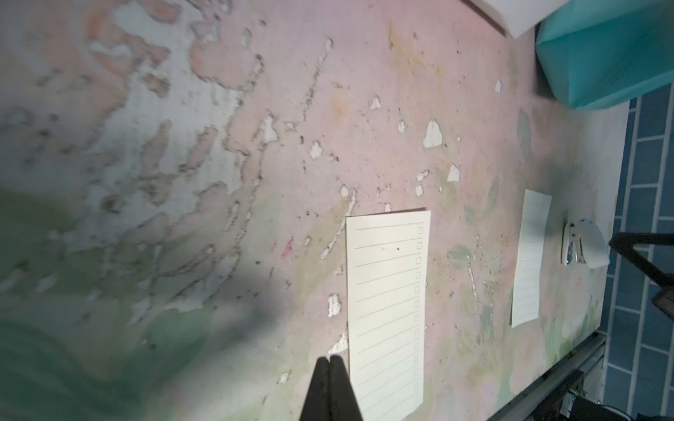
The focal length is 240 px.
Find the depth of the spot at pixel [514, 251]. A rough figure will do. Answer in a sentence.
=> From the lens, the spot at pixel [514, 251] is about 24 cm away.
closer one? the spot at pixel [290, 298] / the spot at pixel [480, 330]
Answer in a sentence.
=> In the comparison between the spot at pixel [290, 298] and the spot at pixel [480, 330], the closer to the camera is the spot at pixel [290, 298].
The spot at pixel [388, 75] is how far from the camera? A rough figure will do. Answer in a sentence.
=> Looking through the camera, the spot at pixel [388, 75] is about 13 cm away.
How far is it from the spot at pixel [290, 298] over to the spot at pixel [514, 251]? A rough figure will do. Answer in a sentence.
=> A straight line from the spot at pixel [290, 298] to the spot at pixel [514, 251] would be 25 cm long.
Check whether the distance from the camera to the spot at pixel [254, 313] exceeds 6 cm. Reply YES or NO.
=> YES
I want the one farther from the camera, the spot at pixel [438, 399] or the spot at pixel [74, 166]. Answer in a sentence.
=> Depth comparison of the spot at pixel [438, 399] and the spot at pixel [74, 166]: the farther is the spot at pixel [438, 399].
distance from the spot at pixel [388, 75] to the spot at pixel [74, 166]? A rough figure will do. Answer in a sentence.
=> distance from the spot at pixel [388, 75] to the spot at pixel [74, 166] is roughly 14 cm
